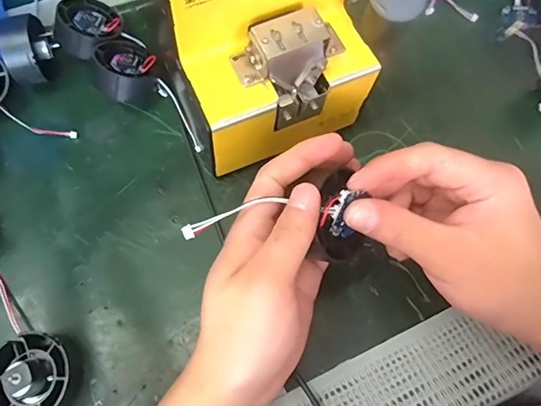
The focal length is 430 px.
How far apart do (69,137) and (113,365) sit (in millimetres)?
180

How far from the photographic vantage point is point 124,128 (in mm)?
348

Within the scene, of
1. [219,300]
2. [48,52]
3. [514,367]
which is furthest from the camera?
[48,52]

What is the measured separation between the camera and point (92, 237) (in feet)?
1.024

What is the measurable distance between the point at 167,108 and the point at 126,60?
0.050 meters

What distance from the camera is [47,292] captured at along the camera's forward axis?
0.295 m

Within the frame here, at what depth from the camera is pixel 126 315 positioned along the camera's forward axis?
0.292 m

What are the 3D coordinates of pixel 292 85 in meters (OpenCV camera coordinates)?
(0.014, -0.077, 0.281)

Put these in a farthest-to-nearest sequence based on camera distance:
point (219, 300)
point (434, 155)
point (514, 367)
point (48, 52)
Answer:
point (48, 52) > point (514, 367) > point (434, 155) > point (219, 300)

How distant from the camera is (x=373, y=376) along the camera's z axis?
0.290m

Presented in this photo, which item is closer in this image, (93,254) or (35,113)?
(93,254)

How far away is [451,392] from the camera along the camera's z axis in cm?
29.0

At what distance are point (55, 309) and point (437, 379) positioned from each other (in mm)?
256

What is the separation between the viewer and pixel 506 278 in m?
0.225

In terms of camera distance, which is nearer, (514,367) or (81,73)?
(514,367)

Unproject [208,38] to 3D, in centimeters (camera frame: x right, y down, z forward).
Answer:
(-3.9, -10.4, 27.0)

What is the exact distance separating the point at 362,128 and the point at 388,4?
0.394 ft

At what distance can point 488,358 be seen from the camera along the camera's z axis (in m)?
0.293

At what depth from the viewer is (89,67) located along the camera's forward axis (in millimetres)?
353

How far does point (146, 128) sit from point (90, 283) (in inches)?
5.13

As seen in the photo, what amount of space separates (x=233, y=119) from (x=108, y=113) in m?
0.140

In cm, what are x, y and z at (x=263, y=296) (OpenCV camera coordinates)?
(-0.3, 4.2, 19.9)

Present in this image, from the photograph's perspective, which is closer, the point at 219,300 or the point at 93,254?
the point at 219,300
